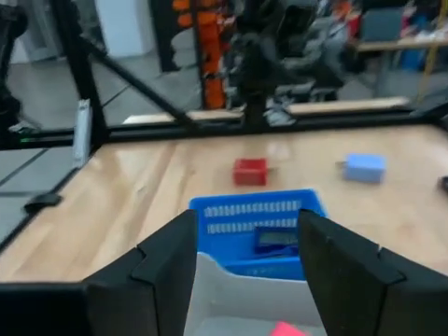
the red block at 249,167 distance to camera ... 479 millimetres.
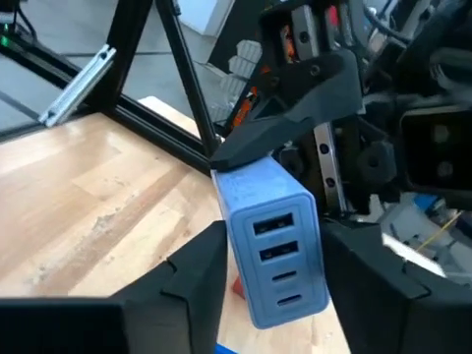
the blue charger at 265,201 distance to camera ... 95 millimetres.
